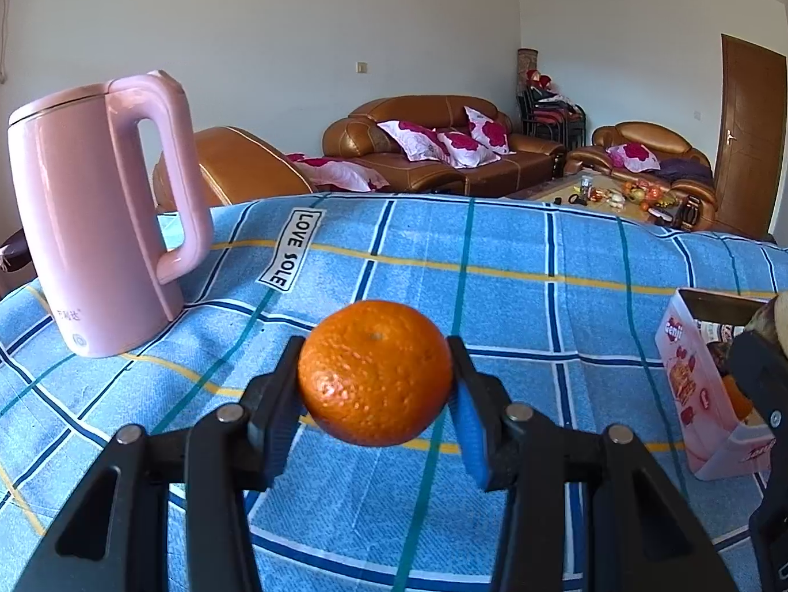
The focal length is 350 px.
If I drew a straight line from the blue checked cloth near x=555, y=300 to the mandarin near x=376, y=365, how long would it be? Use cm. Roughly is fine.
23 centimeters.
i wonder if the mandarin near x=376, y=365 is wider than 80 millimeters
No.
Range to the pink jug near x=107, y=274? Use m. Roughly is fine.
0.22 meters.
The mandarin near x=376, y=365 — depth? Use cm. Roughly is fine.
9 centimeters.
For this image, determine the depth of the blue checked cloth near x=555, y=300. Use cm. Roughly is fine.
27 centimeters.
